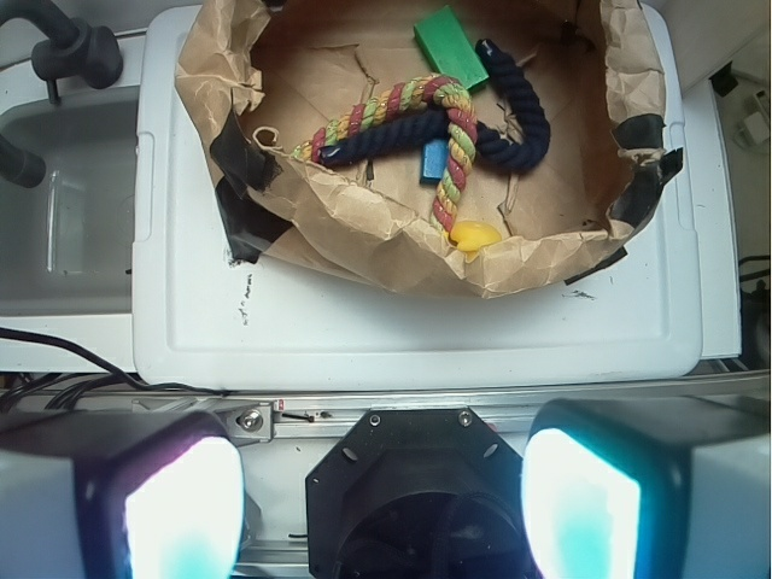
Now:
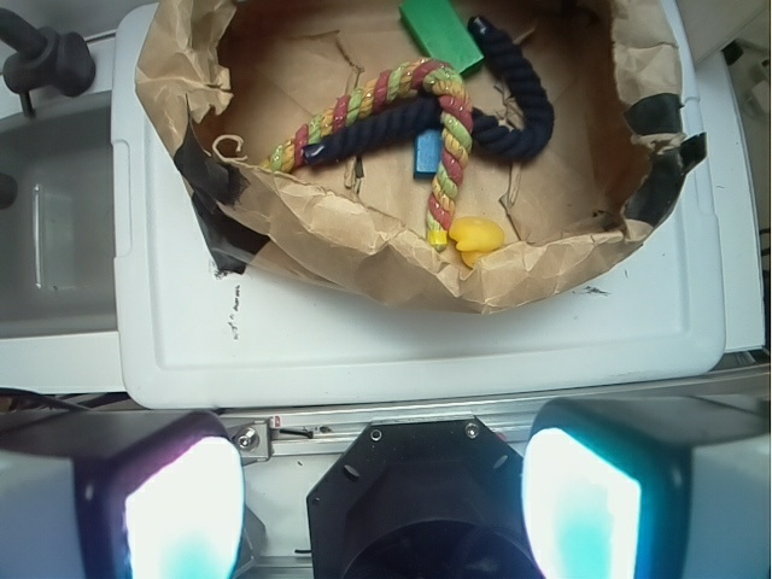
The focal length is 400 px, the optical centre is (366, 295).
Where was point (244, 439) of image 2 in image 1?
[248, 420]
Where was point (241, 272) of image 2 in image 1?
[254, 261]
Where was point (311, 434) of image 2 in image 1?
[312, 419]
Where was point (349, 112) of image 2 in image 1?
[364, 119]
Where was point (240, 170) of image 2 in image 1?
[276, 158]
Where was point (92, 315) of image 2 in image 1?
[102, 298]
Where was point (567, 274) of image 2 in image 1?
[558, 266]
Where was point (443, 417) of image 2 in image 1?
[438, 406]
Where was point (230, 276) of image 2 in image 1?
[243, 265]
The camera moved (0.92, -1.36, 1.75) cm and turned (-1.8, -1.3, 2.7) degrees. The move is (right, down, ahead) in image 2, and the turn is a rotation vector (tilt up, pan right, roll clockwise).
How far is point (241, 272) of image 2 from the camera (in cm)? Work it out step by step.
Same point in image 1: (254, 261)
Lens distortion: small
Without the rotation = (254, 261) rotated by (1.8, 1.3, -2.7) degrees = (262, 254)
Parallax in x = 262 − 241 = 21 px
Pixels from centre = 262 − 366 = -104 px
Depth = (focal length × move right − pixels from centre × move ahead) / parallax = (400 × 0.92 − (-104) × 1.75) / 21 = (368 − (-182)) / 21 = 550 / 21 = 26.2 cm
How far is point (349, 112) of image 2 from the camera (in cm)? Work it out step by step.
Same point in image 1: (364, 119)
Lens distortion: small
Without the rotation = (364, 119) rotated by (1.8, 1.3, -2.7) degrees = (364, 104)
Parallax in x = 364 − 349 = 15 px
Pixels from centre = 364 − 366 = -2 px
Depth = (focal length × move right − pixels from centre × move ahead) / parallax = (400 × 0.92 − (-2) × 1.75) / 15 = (368 − (-3.5)) / 15 = 371.5 / 15 = 24.8 cm
